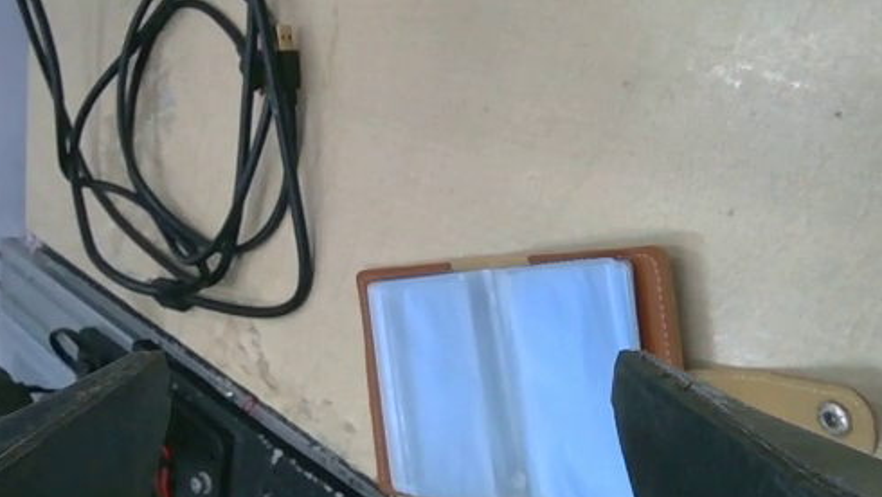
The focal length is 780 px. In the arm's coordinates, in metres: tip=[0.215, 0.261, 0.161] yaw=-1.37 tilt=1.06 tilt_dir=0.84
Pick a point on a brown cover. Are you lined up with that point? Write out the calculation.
Brown cover: at (648, 260)
Spot straight below the gripper: (726, 308)
Error right in the picture ≈ -0.020 m
Error up in the picture ≈ 0.015 m
Picture right, in the arm's axes = (cos(yaw), sin(yaw)) = (cos(-1.37), sin(-1.37)) = (0.199, -0.980)
Picture up, in the arm's axes = (-sin(yaw), cos(yaw)) = (0.980, 0.199)
Move = error right × picture right + error up × picture up = -0.020 × (0.199, -0.980) + 0.015 × (0.980, 0.199) = (0.011, 0.023) m
Target = tip + move = (0.215, 0.261) + (0.011, 0.023) = (0.226, 0.284) m
Distance to move = √(0.011² + 0.023²) = 0.025 m
Lined up (within 0.02 m)? 0.025 ≥ 0.02, so no
